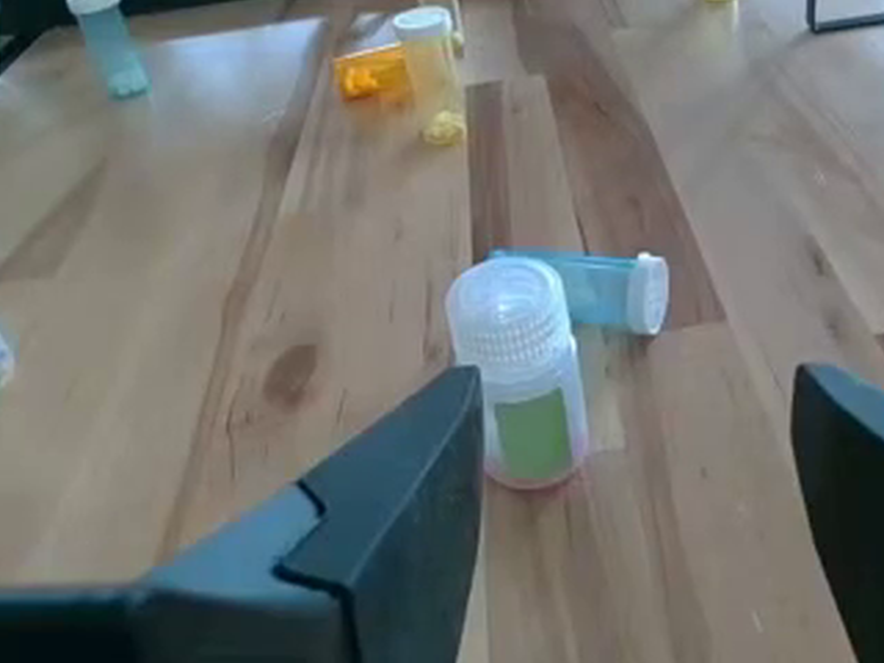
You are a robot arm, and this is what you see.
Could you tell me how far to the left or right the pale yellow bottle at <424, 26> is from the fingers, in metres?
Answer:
0.076 metres to the left
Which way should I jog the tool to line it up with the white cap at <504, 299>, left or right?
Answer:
left
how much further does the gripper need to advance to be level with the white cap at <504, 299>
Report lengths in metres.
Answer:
0.117 metres
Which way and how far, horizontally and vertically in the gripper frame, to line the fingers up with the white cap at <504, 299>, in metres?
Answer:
0.027 metres to the left, then 0.038 metres down
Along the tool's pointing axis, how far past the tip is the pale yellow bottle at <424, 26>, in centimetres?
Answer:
32.2 centimetres
